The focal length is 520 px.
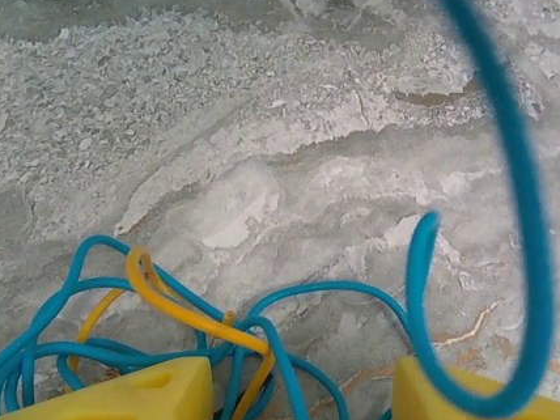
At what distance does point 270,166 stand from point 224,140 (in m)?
0.01

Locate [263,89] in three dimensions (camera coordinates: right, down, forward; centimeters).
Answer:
(-0.4, -3.2, 13.4)

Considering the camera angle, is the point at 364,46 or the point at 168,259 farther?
the point at 364,46

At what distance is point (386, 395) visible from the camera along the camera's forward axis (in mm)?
111

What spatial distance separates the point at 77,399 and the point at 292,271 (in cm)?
5.5

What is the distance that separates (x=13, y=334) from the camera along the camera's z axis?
0.11 metres

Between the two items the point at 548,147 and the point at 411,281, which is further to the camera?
the point at 548,147

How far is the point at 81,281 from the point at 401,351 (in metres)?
0.07

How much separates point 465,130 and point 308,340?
7.1cm

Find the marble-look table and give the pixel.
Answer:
(131, 75)

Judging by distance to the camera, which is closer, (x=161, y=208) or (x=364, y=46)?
(x=161, y=208)

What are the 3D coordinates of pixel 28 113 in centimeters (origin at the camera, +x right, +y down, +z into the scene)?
(-6.0, -2.3, 12.3)

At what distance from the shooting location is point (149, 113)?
0.13m

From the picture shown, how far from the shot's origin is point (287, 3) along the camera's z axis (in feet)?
0.48

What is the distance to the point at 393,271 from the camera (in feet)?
0.40

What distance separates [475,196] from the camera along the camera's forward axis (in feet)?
0.43

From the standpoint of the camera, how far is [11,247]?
112 mm

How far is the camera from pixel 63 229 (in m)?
0.12
